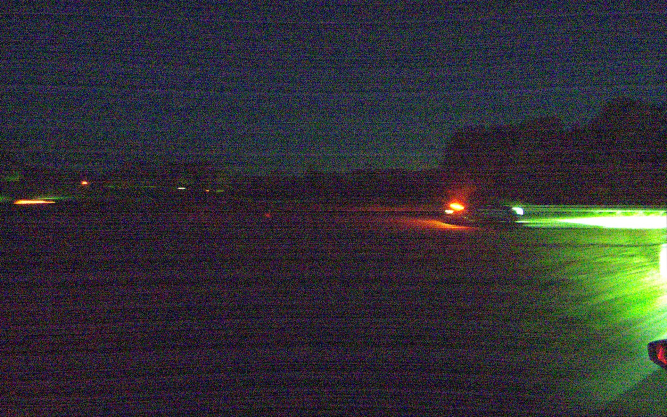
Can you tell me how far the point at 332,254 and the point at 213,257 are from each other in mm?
3195

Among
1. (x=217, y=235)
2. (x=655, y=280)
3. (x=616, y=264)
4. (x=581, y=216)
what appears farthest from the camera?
(x=581, y=216)

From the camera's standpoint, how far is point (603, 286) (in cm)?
594

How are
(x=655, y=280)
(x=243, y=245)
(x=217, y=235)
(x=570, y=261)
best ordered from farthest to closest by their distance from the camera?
(x=217, y=235) > (x=243, y=245) > (x=570, y=261) > (x=655, y=280)

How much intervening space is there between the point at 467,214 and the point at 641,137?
155 feet

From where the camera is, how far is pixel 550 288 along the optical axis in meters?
5.76

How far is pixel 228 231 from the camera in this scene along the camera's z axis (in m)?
16.5

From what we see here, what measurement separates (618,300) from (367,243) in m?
9.30

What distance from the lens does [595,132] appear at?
150 ft

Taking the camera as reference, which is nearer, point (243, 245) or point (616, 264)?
point (616, 264)

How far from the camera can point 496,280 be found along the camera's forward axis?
659 cm

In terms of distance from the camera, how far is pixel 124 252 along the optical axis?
985 cm

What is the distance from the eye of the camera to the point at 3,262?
8.11 meters

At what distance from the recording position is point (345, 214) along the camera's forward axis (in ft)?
87.5

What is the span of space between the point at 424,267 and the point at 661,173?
62509mm

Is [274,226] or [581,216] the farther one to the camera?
[581,216]

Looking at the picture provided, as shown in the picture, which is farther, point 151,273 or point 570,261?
point 570,261

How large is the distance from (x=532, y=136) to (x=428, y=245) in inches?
1966

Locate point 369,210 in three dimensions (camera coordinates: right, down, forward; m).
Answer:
(2.64, -0.02, 27.05)

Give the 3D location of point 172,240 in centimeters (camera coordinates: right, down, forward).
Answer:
(-646, 114, 1350)

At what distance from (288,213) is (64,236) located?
14564 mm

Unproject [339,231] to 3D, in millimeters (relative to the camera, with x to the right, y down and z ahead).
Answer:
(178, 882, 15646)

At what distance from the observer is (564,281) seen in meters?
6.39
